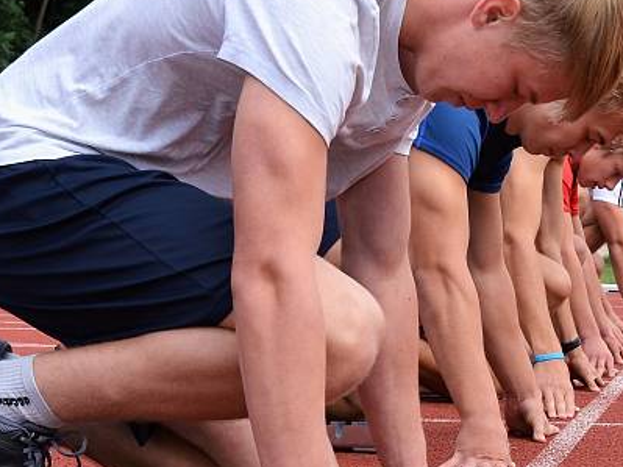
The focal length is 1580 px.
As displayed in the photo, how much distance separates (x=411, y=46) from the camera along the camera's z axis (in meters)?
2.67

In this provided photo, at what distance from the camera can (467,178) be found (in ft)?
13.7

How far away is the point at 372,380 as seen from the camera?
10.5 feet

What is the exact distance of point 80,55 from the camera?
2870mm

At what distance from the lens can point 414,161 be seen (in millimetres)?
4031

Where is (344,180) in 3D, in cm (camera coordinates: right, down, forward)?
(6, -10, 299)

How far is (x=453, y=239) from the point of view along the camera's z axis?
13.1 ft

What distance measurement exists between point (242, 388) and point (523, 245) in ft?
8.47

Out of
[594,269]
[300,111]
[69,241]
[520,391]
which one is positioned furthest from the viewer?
[594,269]

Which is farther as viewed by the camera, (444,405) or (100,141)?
(444,405)

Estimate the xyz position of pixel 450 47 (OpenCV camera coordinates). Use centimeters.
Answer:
(23, -30, 259)

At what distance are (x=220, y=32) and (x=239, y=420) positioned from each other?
3.23 feet

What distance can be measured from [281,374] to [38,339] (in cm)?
628

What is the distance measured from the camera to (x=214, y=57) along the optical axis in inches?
104

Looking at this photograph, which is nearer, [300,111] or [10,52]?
[300,111]

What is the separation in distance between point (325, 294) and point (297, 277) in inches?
10.5

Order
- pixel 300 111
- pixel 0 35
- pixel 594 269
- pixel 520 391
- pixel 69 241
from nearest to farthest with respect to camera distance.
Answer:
1. pixel 300 111
2. pixel 69 241
3. pixel 520 391
4. pixel 594 269
5. pixel 0 35

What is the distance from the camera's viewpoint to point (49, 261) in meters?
2.86

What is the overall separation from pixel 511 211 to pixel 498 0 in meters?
2.63

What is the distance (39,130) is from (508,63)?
0.87m

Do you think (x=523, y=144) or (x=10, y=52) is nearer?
(x=523, y=144)

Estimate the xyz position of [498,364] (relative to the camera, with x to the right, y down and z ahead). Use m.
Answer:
(0.56, 0.39, 4.72)

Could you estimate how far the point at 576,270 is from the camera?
6.51 meters
